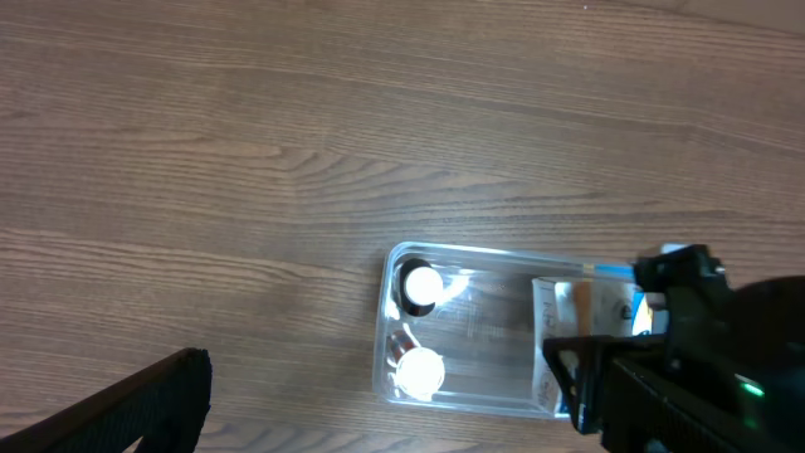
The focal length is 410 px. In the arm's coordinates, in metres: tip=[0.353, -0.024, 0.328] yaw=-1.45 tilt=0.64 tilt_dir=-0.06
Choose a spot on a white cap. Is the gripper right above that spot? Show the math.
White cap: pixel (423, 285)
Spot straight below the gripper: (360, 314)
Error right in the picture ≈ 0.045 m
Error up in the picture ≈ 0.028 m
Picture right, in the arm's axes = (cos(yaw), sin(yaw)) = (cos(-1.45), sin(-1.45)) = (0.121, -0.993)
Picture up, in the arm's axes = (-sin(yaw), cos(yaw)) = (0.993, 0.121)
Move = error right × picture right + error up × picture up = 0.045 × (0.121, -0.993) + 0.028 × (0.993, 0.121) = (0.033, -0.041) m
New position = tip + move = (0.353, -0.024) + (0.033, -0.041) = (0.386, -0.065) m
Distance to move = √(0.033² + (-0.041)²) = 0.053 m
Lined up (within 0.02 m)? 0.053 ≥ 0.02, so no
